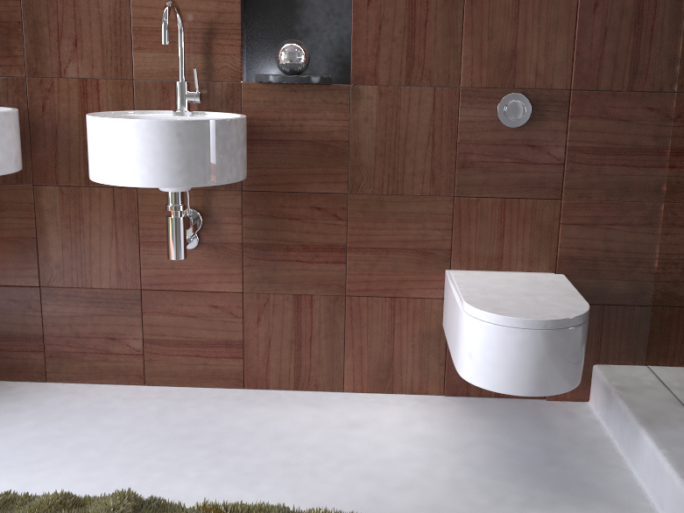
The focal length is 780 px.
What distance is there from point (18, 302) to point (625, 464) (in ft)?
6.04

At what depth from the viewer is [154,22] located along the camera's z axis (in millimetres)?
2219

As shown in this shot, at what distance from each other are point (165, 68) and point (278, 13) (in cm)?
37

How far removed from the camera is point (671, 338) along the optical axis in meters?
2.19

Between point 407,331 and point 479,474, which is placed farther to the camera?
point 407,331

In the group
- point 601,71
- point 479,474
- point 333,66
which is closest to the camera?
point 479,474

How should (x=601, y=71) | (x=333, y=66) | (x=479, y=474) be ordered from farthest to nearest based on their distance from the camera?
1. (x=333, y=66)
2. (x=601, y=71)
3. (x=479, y=474)

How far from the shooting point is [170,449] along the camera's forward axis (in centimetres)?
208

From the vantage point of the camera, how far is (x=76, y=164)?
2324mm

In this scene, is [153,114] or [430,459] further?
[153,114]

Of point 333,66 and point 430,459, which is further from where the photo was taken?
point 333,66

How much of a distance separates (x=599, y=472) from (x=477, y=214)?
31.1 inches

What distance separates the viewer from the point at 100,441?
2114mm

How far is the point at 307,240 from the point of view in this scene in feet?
7.71

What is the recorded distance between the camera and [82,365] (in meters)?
2.47

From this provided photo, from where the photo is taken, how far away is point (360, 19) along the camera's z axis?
219 cm

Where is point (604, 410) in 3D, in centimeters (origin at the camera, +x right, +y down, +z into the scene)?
(77, 45, 226)

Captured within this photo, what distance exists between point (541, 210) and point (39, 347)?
1612 mm

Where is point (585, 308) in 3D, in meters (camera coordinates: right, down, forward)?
(0.60, 0.13, 1.90)

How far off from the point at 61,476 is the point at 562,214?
154 centimetres

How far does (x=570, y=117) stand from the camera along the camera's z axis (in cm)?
222

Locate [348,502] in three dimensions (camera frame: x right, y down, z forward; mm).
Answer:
(15, 579, 1841)

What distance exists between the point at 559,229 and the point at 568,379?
1.89 feet
